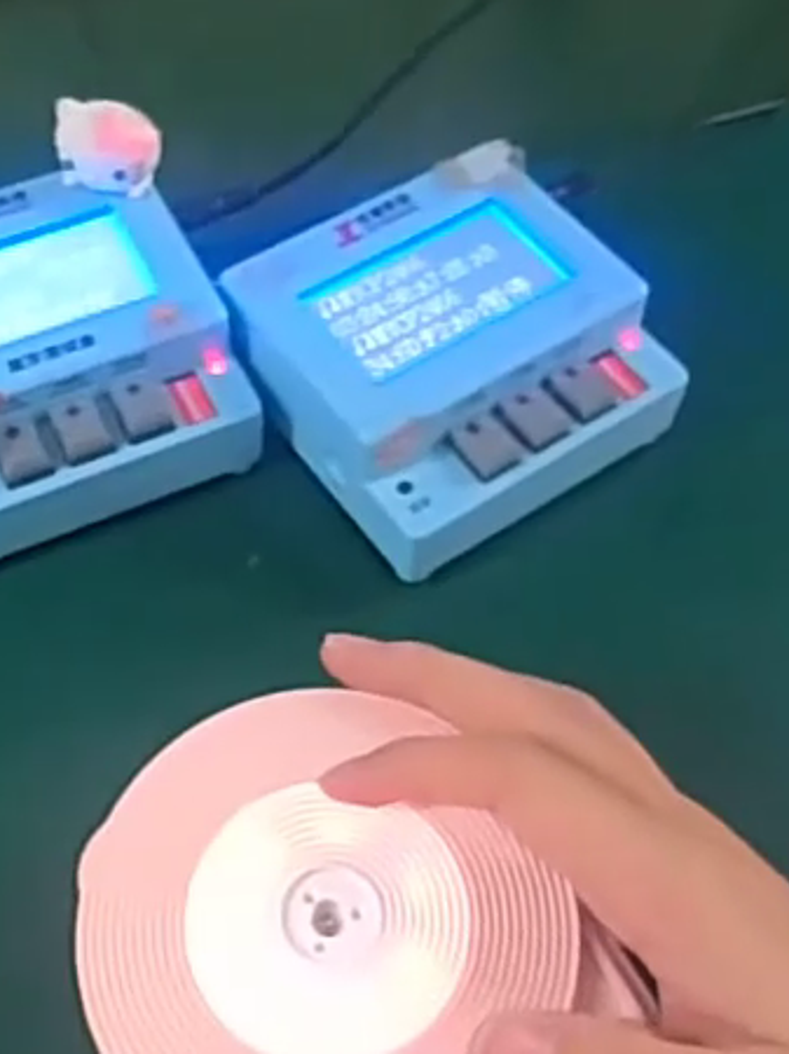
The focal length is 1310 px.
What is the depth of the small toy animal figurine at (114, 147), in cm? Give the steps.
Edges: (54, 146), (162, 146)
Physical span ≈ 3.2 cm
Span in pixels = 162 − 54 = 108 px
Distance from the camera = focal length × physical span / span in pixels = 1310 × 3.2 / 108 = 38.8 cm
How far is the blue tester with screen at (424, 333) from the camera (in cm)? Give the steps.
Edges: (294, 450), (617, 254)
Physical span ≈ 11.2 cm
Span in pixels = √((617 − 294)² + (450 − 254)²) = 378 px
Distance from the camera = focal length × physical span / span in pixels = 1310 × 11.2 / 378 = 38.8 cm
